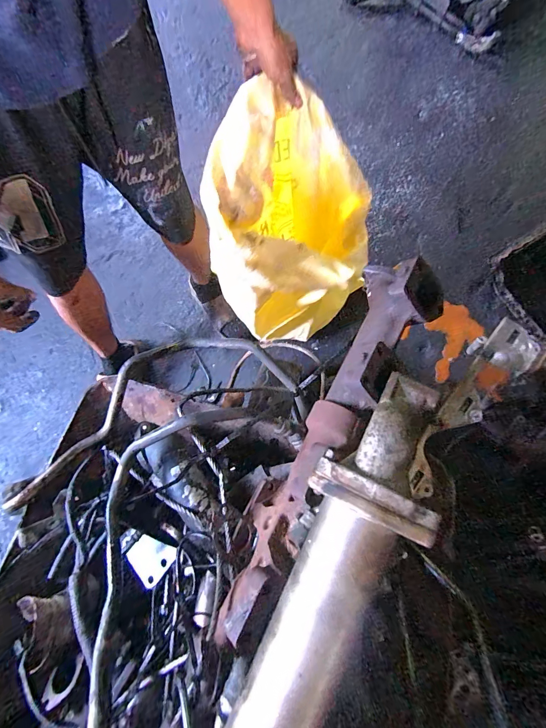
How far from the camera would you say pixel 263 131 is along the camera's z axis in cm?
54.0

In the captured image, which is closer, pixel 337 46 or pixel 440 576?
pixel 440 576

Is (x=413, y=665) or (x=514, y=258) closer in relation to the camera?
(x=413, y=665)

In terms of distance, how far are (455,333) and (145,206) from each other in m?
0.947

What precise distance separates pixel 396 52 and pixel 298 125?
1188mm

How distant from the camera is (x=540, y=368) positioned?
92.5 centimetres

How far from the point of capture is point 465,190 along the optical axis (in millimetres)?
1225

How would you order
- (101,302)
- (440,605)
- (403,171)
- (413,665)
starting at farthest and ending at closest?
(403,171), (101,302), (440,605), (413,665)

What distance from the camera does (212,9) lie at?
1257 millimetres

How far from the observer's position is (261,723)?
30.8 cm

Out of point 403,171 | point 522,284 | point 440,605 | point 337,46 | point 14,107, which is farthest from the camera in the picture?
point 337,46

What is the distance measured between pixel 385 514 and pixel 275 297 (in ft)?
1.777

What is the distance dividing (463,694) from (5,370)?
128.7cm

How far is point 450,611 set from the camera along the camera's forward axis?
495mm

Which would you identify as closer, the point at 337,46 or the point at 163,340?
the point at 163,340

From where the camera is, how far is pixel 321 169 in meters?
0.644

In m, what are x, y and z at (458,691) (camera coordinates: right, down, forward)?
(0.229, 0.404, 0.432)

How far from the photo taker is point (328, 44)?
58.69 inches

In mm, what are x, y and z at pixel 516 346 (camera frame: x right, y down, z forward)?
(448, -33, 645)

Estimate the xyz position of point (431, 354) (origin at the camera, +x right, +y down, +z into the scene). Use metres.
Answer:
(0.496, -0.029, 1.094)

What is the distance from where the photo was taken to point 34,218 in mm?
532

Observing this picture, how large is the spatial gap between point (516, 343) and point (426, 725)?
1.911 ft

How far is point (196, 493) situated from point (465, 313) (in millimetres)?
986
